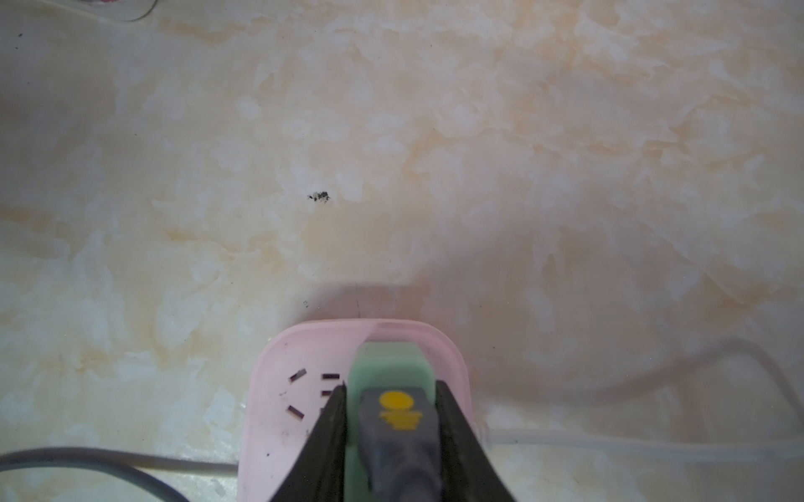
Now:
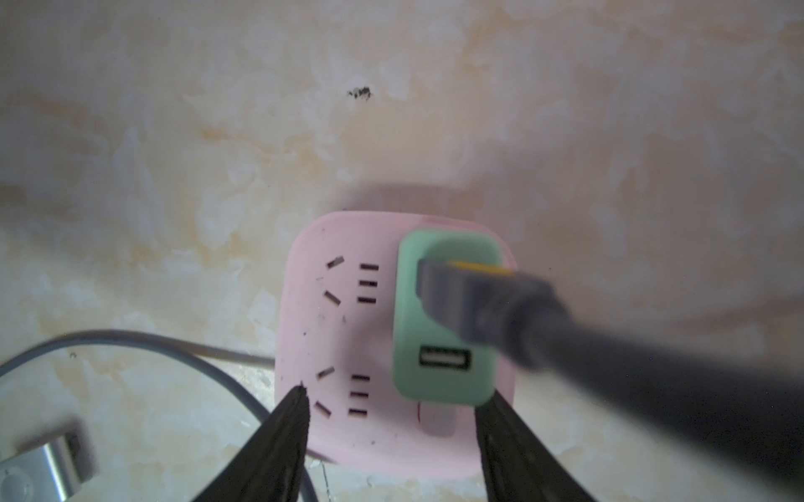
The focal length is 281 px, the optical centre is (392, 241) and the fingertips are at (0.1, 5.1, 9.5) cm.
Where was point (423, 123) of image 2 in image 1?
[376, 222]
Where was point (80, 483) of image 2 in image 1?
out of view
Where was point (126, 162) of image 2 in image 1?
[86, 264]
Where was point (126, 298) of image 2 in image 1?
[69, 409]
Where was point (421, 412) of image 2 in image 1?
out of view
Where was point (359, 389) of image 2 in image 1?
out of view
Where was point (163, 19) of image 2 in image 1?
[140, 134]
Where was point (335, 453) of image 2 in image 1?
out of view
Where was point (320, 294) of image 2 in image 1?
[283, 410]
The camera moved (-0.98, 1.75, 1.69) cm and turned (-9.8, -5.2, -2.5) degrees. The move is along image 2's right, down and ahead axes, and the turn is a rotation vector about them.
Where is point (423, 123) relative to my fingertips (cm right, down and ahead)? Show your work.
Same point in image 1: (376, 222)
Lens distortion: small, but non-square pixels can throw off triangulation
Depth by eye ~ 14.4 cm
Right of the camera ~ 1.6 cm
Down from the camera ~ -5.7 cm
Offset = (right, down, depth) - fingertips = (1.6, -5.7, 14.4) - (0.1, 5.1, 9.5) = (1.5, -10.8, 4.9) cm
Would closing now pinch that exact spot? no
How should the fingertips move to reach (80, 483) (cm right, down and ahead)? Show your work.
Same point in image 1: out of view, so can't triangulate
Depth by eye ~ 14.9 cm
Right of the camera ~ -16.5 cm
Down from the camera ~ 12.0 cm
Offset = (right, down, depth) - fingertips = (-16.5, 12.0, 14.9) - (0.1, 5.1, 9.5) = (-16.6, 6.9, 5.4) cm
Would closing now pinch that exact spot? no
